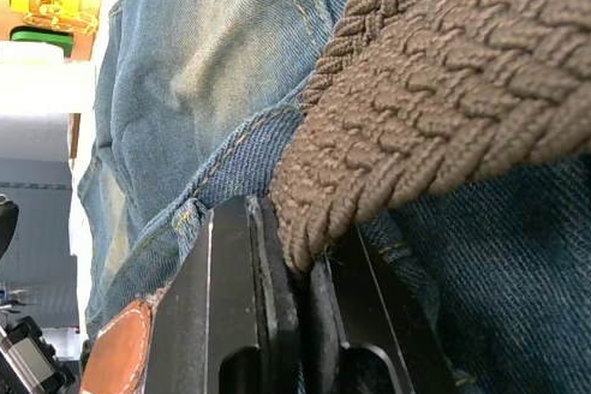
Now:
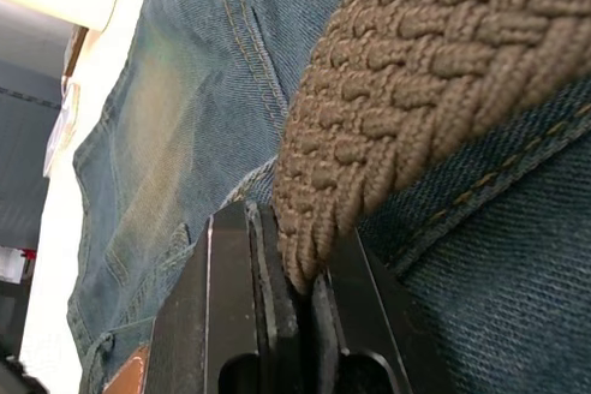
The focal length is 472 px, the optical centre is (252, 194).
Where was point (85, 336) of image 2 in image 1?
out of view
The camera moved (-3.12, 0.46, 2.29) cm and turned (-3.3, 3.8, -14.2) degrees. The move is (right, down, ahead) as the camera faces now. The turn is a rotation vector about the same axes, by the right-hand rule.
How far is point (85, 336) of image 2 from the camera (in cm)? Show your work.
Match in image 1: out of view, so can't triangulate
Depth ≈ 31.2 cm
